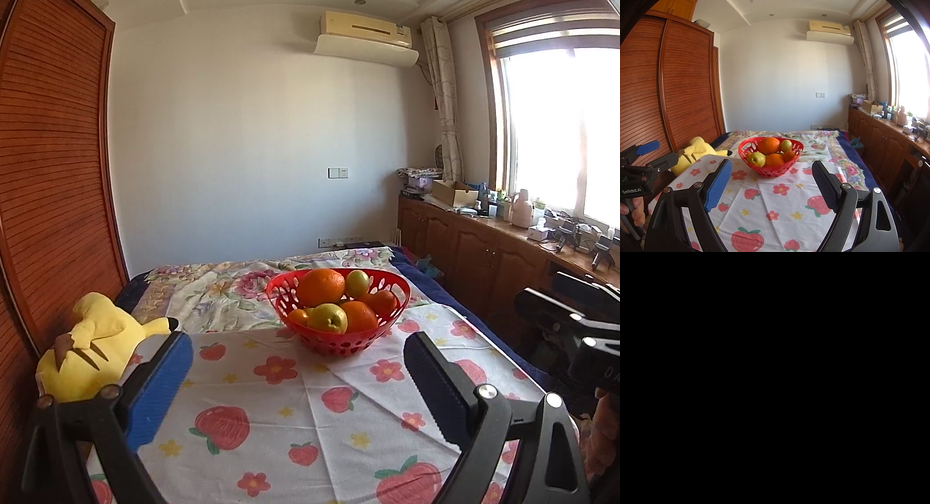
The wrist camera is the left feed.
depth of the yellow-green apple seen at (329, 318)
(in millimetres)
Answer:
371 millimetres.
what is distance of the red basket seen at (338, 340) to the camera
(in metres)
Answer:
0.369 metres.
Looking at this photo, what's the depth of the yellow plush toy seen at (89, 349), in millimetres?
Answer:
461 millimetres.
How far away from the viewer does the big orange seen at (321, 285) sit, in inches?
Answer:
19.0 inches.
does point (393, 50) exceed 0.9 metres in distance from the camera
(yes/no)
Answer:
Yes.
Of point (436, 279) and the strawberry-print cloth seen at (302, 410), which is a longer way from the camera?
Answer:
Point (436, 279).
